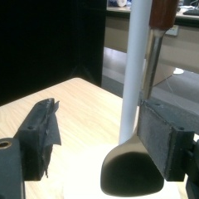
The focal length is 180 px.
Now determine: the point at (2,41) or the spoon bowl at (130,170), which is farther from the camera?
The point at (2,41).
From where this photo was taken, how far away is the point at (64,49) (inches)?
59.5 inches.
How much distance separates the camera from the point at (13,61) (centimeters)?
118.7 centimeters.
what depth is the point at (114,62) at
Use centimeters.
262.6 centimeters.
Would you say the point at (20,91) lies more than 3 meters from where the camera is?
No.
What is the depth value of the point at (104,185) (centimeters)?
22.7 centimeters.
